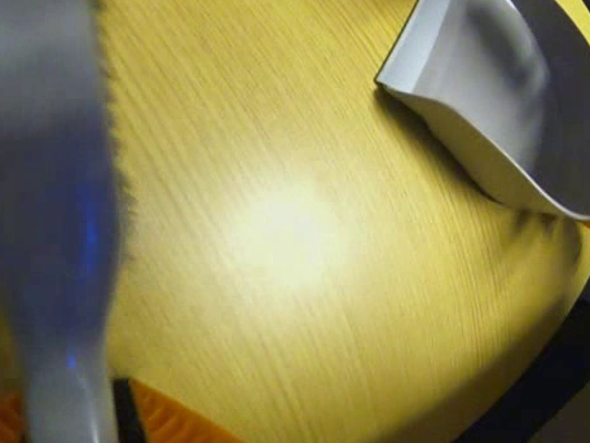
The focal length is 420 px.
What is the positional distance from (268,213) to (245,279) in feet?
0.100

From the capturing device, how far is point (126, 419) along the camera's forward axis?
0.333ft

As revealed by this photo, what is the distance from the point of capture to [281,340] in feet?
0.564

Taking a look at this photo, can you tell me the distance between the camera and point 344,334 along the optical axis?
0.188 m

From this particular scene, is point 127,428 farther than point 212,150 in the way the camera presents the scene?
No

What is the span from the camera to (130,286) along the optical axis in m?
0.140

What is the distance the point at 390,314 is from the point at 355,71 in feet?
0.423

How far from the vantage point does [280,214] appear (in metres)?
0.169

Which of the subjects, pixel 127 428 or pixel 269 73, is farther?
pixel 269 73

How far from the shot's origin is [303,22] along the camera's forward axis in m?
0.179

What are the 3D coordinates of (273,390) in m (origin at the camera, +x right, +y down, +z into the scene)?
(-0.002, 0.083, 0.172)

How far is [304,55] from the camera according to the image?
0.583 feet

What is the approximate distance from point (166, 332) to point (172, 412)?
4.4cm

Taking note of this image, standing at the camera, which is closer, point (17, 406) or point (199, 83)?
point (17, 406)

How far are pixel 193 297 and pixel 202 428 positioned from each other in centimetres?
6.1

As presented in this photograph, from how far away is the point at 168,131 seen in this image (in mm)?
147

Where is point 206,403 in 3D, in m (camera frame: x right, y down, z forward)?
(-0.029, 0.086, 0.157)
